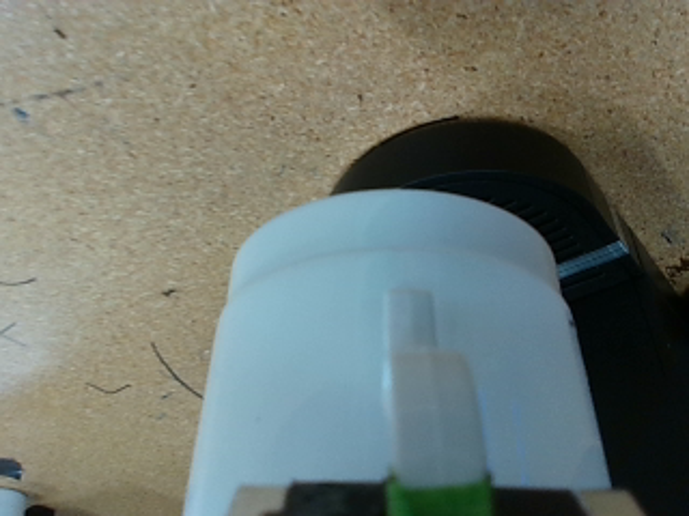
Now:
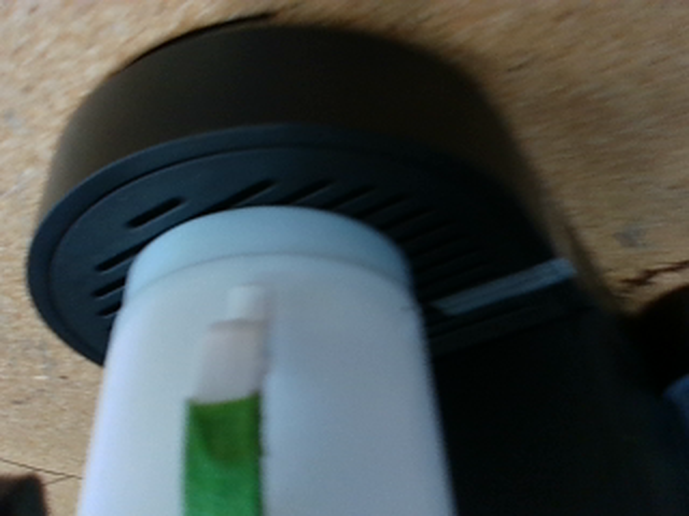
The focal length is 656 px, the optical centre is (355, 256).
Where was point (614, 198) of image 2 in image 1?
[654, 210]
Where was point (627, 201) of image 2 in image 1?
[663, 211]
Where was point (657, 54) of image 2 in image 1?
[669, 126]
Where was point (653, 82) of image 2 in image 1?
[669, 141]
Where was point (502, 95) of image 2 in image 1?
[581, 150]
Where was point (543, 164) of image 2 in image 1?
[607, 189]
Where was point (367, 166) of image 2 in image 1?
[511, 190]
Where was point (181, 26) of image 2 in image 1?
[413, 124]
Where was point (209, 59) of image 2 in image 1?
[430, 139]
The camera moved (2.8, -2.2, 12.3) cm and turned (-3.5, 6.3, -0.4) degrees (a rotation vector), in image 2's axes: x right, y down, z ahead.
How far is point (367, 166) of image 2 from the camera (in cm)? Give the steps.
In image 1: (511, 190)
Lens distortion: small
With the camera's turn undone = (511, 190) rotated by (3.5, -6.3, 0.4) degrees = (438, 152)
Parallax in x = 438 - 367 = 71 px
Pixels from centre = 438 - 355 = 83 px
Depth = (focal length · move right - pixels from centre · move ahead) / parallax = (656 · 2.8 - 83 · 12.3) / 71 = (1836.8 - 1020.9) / 71 = 815.9 / 71 = 11.5 cm
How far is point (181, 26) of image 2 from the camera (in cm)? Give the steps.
In image 1: (413, 124)
Lens distortion: small
With the camera's turn undone = (413, 124) rotated by (3.5, -6.3, 0.4) degrees = (342, 82)
Parallax in x = 342 - 181 = 161 px
Pixels from centre = 342 - 355 = -13 px
Depth = (focal length · move right - pixels from centre · move ahead) / parallax = (656 · 2.8 - (-13) · 12.3) / 161 = (1836.8 - (-159.9)) / 161 = 1996.7 / 161 = 12.4 cm
